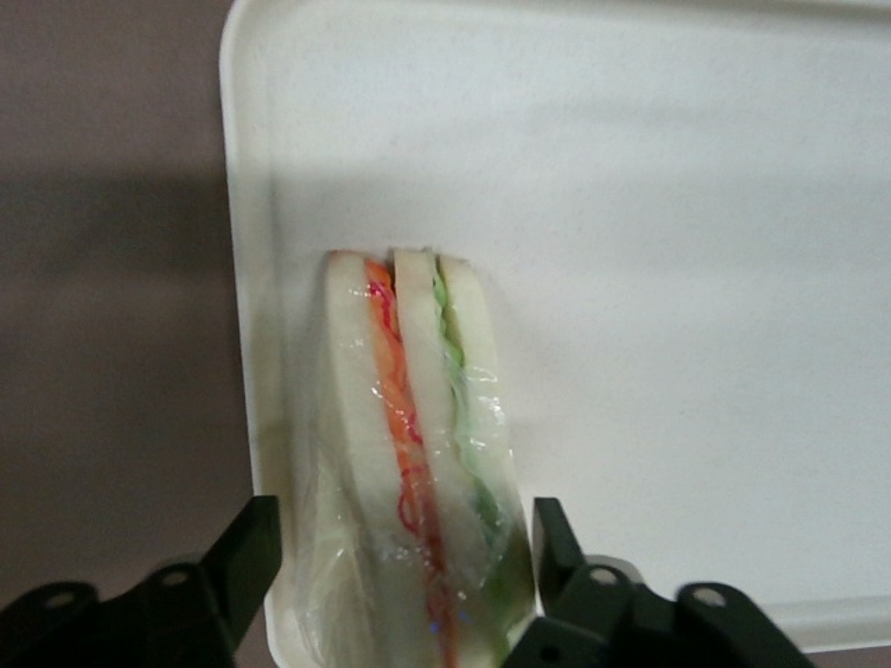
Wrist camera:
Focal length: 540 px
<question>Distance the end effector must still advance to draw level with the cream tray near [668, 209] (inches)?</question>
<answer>around 1.5 in</answer>
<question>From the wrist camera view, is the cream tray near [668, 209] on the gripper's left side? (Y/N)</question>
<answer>N</answer>
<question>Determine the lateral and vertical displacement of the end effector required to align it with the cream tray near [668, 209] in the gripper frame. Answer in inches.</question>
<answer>right by 3.5 in, then up by 3.7 in</answer>
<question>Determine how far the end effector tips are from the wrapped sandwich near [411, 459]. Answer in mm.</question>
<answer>around 32 mm</answer>
